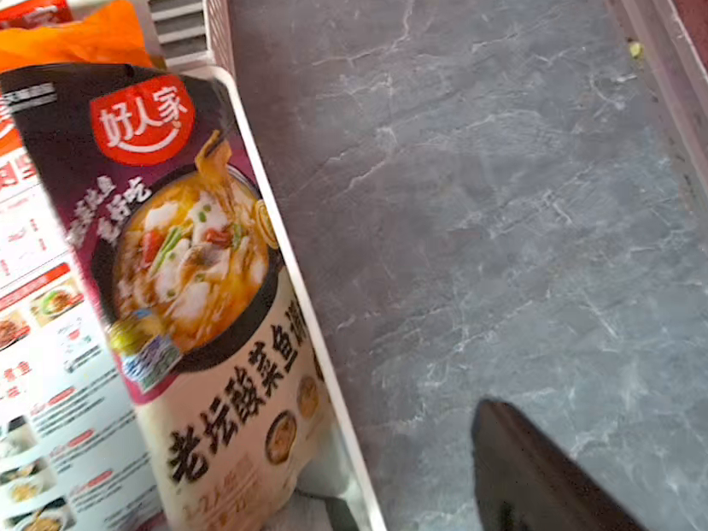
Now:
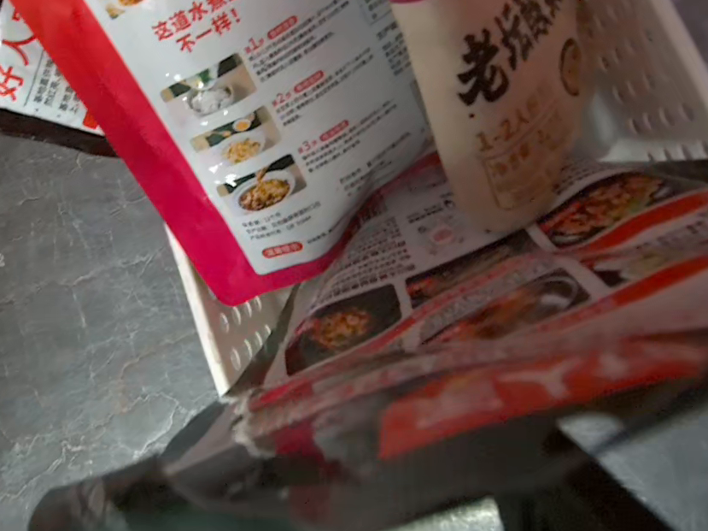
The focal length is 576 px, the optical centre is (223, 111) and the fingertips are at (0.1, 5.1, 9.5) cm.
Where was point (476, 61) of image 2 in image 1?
[180, 451]
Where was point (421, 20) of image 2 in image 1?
[143, 416]
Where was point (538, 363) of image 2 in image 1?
out of view
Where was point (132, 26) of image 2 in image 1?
out of view
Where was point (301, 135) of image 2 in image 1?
[72, 481]
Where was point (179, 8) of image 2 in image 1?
out of view
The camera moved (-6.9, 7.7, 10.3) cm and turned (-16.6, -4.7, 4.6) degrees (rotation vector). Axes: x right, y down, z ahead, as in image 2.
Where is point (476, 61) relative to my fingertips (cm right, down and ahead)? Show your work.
In image 1: (180, 451)
Lens distortion: small
Without the rotation = (180, 451) rotated by (16.6, 4.7, -4.6) degrees = (248, 254)
Parallax in x = 248 − 476 = -228 px
Pixels from centre = 248 − 223 = 25 px
Depth = (focal length × move right − pixels from centre × move ahead) / parallax = (576 × (-6.9) − 25 × 10.3) / (-228) = (-3974.4 − 257.5) / (-228) = -4231.9 / (-228) = 18.6 cm
Right of the camera = (x − centre x) × depth / focal length = (476 − 223) × 18.6 / 576 = 8.2 cm
Down from the camera = (y − centre y) × depth / focal length = (61 − 111) × 18.6 / 576 = -1.6 cm
From the fingertips = (right, down, depth) − fingertips = (8.2, -1.6, 18.6) − (0.1, 5.1, 9.5) = (8.1, -6.7, 9.1) cm
Between the fingers? no
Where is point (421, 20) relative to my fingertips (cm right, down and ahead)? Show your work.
In image 1: (143, 416)
Lens distortion: small
Without the rotation = (143, 416) rotated by (16.6, 4.7, -4.6) degrees = (212, 228)
Parallax in x = 212 − 421 = -209 px
Pixels from centre = 212 − 223 = -11 px
Depth = (focal length × move right − pixels from centre × move ahead) / parallax = (576 × (-6.9) − (-11) × 10.3) / (-209) = (-3974.4 − (-113.3)) / (-209) = -3861.1 / (-209) = 18.5 cm
Right of the camera ≈ 6.4 cm
Down from the camera ≈ -2.7 cm
From the fingertips = (right, down, depth) − fingertips = (6.4, -2.7, 18.5) − (0.1, 5.1, 9.5) = (6.3, -7.8, 9.0) cm
Between the fingers? no
